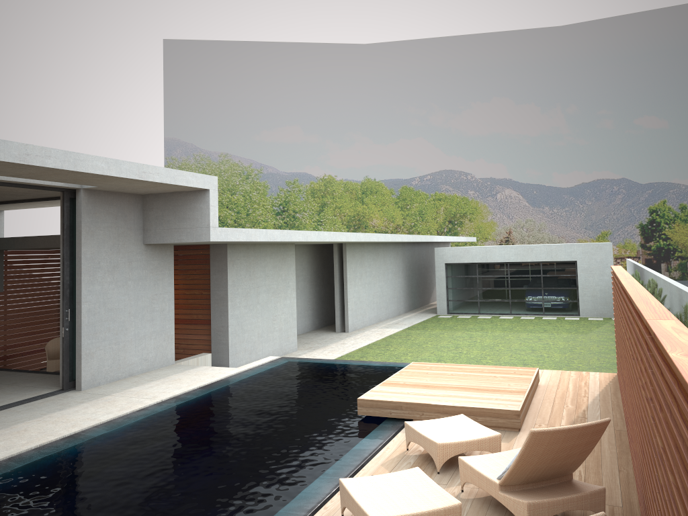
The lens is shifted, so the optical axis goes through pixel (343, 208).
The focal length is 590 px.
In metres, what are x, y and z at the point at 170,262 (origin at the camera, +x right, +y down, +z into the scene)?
(-3.41, 1.07, 11.69)

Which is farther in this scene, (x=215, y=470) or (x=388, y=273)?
(x=388, y=273)

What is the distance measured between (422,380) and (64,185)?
6303 mm

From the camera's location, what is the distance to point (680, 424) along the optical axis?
187 centimetres

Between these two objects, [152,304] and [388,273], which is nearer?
[152,304]

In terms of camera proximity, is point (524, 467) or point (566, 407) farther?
point (566, 407)

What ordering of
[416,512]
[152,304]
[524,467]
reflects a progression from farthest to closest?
[152,304], [524,467], [416,512]

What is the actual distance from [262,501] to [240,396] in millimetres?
3846

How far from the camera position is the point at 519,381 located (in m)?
8.20

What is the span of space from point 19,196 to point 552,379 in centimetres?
971

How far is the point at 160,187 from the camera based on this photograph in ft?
32.6

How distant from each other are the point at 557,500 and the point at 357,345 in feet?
42.0

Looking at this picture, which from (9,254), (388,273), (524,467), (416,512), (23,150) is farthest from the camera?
(388,273)

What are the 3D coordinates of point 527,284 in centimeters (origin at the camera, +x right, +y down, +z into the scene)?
(725, 302, 2350)

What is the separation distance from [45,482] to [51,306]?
10.6 meters

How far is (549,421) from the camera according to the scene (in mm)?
7138

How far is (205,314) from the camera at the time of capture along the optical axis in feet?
45.8

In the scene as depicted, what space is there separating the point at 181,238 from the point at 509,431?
255 inches

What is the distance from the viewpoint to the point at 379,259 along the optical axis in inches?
903

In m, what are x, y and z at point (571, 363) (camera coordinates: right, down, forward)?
(5.22, 3.56, 13.64)

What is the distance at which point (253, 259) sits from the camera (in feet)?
47.6

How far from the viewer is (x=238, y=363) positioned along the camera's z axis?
13684 millimetres

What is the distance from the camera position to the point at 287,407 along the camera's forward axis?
8.18 meters
